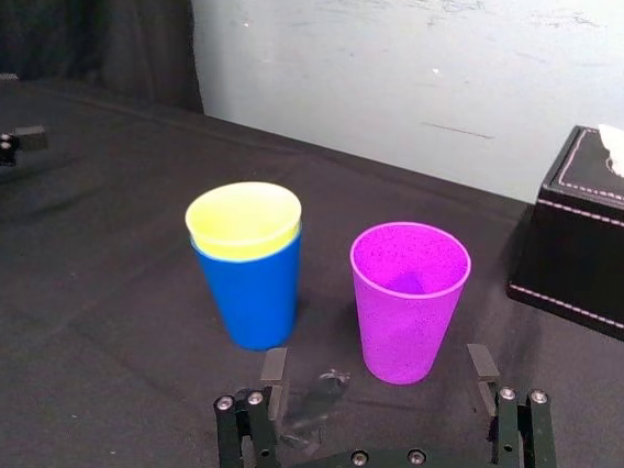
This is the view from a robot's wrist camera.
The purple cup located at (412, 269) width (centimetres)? 5.5 cm
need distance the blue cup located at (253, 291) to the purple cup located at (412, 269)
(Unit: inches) 3.8 in
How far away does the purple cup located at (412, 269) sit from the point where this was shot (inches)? 10.6 in
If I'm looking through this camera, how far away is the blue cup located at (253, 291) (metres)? 0.239 m
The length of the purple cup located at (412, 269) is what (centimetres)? 9.3 cm
